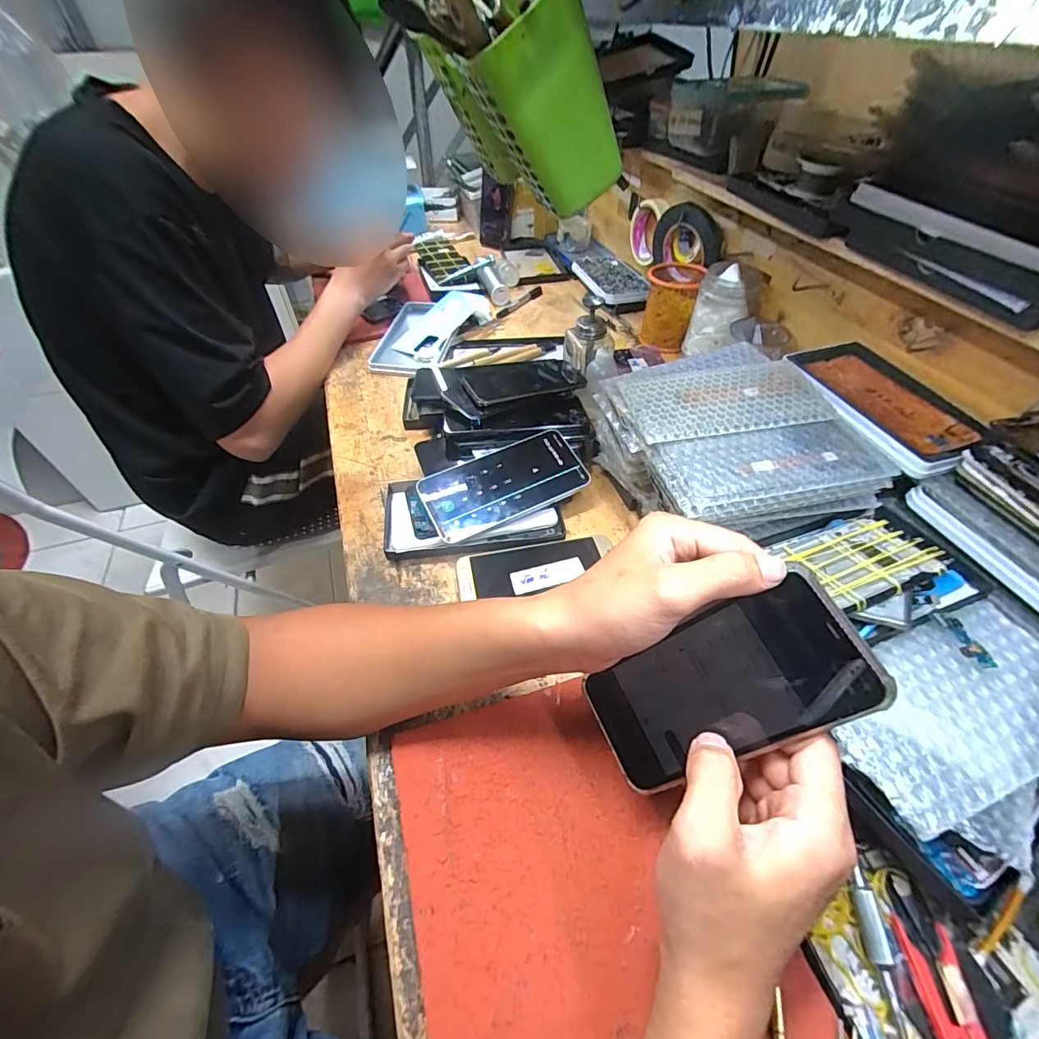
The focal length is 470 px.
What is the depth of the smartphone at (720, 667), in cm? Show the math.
Edge pixels: (610, 748), (855, 627)
Physical size across the line of sight ≈ 15.1 cm
Apparent size = √((855 - 610)² + (748 - 627)²) = 273 px
Distance from the camera = focal length × physical size / apparent size = 470 × 15.1 / 273 = 26.0 cm
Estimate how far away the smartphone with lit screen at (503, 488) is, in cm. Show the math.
Edge pixels: (427, 519), (579, 459)
Physical size across the line of sight ≈ 16.6 cm
Apparent size = √((579 - 427)² + (519 - 459)²) = 163 px
Distance from the camera = focal length × physical size / apparent size = 470 × 16.6 / 163 = 47.9 cm
